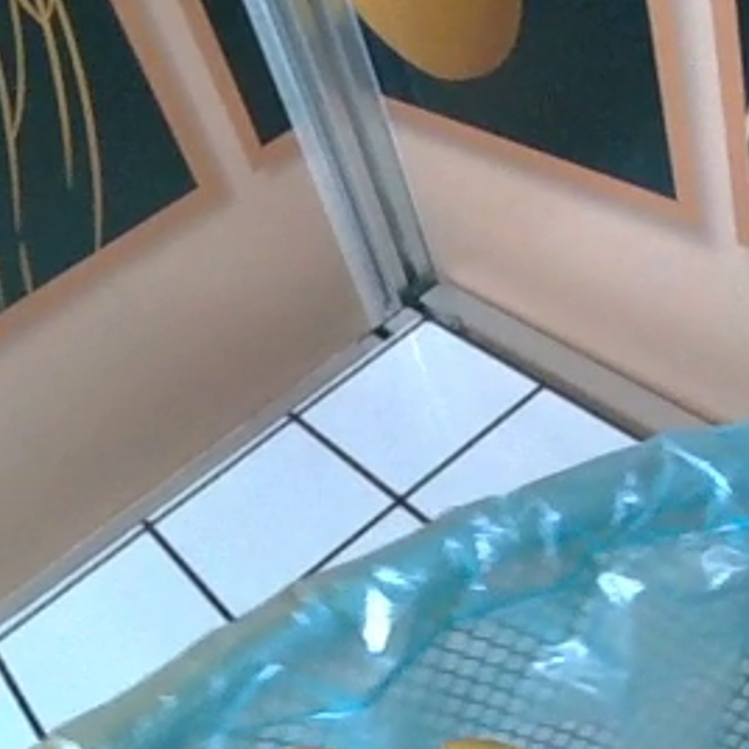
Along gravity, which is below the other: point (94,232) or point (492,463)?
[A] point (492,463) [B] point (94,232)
A
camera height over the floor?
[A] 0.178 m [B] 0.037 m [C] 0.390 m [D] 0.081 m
C
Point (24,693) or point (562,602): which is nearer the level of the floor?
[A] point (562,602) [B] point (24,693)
B
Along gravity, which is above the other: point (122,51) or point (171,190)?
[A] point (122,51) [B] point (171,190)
A
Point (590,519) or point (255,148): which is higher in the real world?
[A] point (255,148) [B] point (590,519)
B
